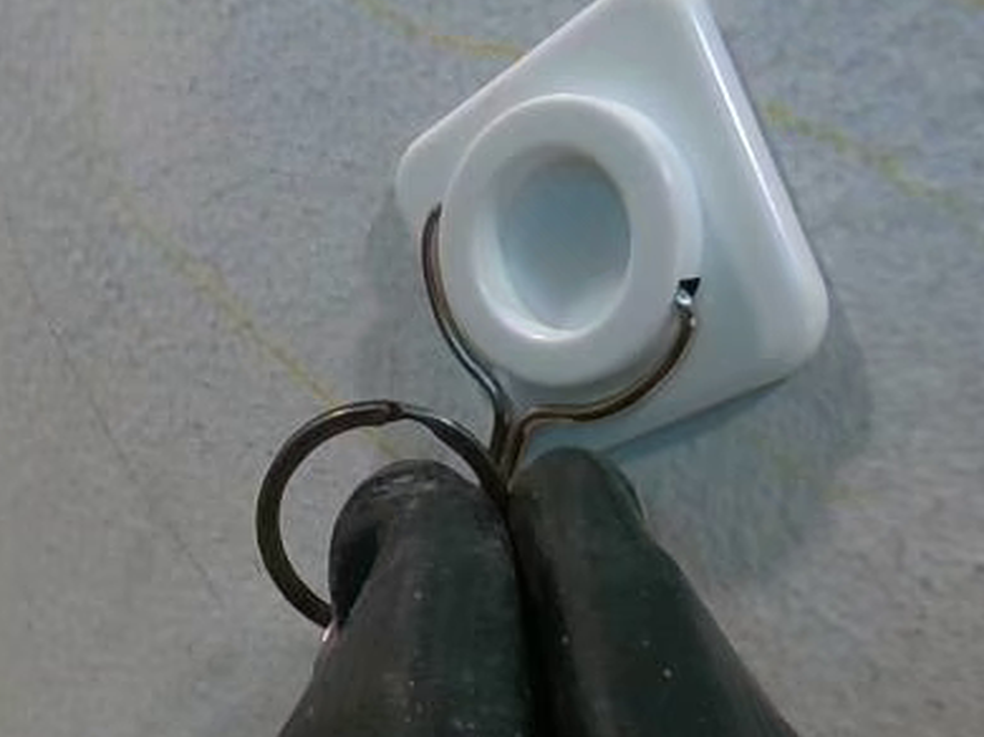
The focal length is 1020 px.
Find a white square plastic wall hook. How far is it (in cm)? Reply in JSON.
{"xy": [604, 175], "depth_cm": 10.1}
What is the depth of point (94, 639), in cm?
17.0
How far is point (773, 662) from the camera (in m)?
0.10
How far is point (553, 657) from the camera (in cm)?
7.2
